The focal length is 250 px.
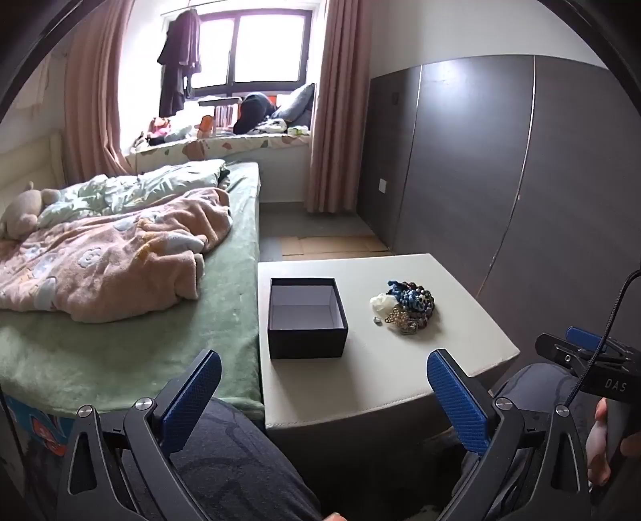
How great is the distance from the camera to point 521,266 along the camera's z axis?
1.997 feet

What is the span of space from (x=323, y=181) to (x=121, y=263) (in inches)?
62.79

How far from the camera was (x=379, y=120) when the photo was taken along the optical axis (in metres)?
1.429

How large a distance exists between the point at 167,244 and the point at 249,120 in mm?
1818

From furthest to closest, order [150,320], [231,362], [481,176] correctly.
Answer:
[481,176] > [150,320] > [231,362]

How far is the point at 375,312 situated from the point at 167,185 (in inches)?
35.60

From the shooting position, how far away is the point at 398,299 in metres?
0.410

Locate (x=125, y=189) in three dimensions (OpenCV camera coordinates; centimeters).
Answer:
(-88.8, -40.1, 79.6)

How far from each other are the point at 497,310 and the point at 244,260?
0.840m

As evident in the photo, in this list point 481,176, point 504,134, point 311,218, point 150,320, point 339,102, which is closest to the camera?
point 150,320

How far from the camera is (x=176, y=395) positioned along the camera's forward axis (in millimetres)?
70

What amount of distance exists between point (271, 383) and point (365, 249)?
4.352 feet

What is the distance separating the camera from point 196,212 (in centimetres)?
56.6

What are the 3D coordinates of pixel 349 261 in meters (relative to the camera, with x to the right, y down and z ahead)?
(0.060, -0.037, 0.553)

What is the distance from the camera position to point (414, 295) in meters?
0.402

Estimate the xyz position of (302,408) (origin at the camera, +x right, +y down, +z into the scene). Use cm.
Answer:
(-2.4, 15.4, 26.4)

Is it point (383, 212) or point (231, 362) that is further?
point (383, 212)

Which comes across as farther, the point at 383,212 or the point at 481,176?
the point at 383,212

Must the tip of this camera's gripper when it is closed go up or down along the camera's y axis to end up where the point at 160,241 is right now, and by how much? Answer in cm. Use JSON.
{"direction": "up", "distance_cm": 10.5}

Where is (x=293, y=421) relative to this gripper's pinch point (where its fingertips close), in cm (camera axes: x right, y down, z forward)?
(-3.4, 13.0, 11.8)

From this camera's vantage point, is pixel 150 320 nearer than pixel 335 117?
Yes

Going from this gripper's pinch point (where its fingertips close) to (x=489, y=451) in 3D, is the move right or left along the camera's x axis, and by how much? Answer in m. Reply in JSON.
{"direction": "right", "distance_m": 0.046}

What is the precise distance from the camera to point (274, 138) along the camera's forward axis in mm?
1600

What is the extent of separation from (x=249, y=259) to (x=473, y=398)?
524 mm

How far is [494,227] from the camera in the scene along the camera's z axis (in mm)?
711

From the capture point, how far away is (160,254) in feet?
1.243

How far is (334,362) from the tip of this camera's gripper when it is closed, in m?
0.214
